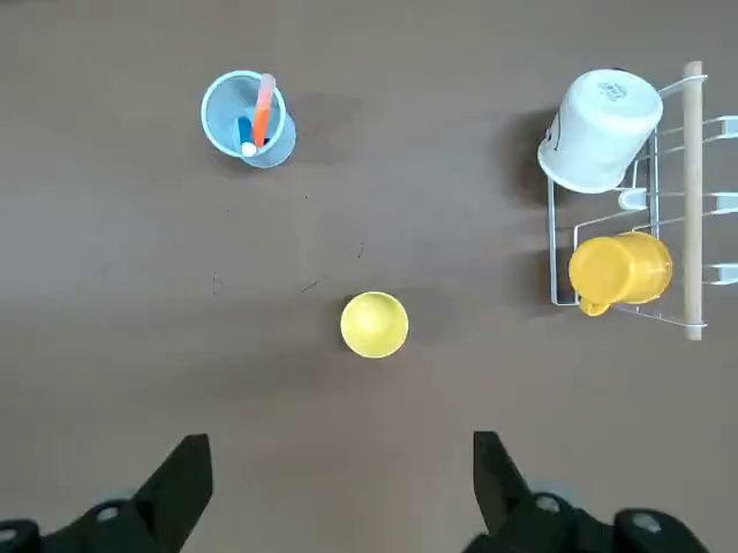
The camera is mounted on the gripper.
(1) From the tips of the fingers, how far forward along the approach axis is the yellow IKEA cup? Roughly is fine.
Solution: Around 16in forward.
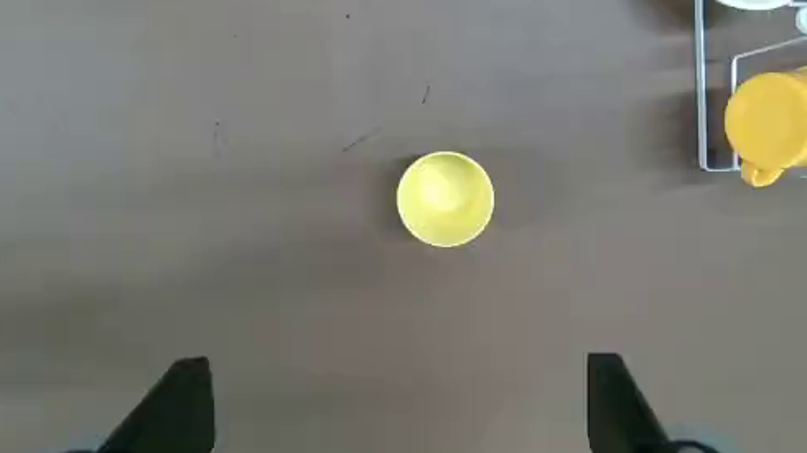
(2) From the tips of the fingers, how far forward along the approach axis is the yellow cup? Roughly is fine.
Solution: Around 16in forward.
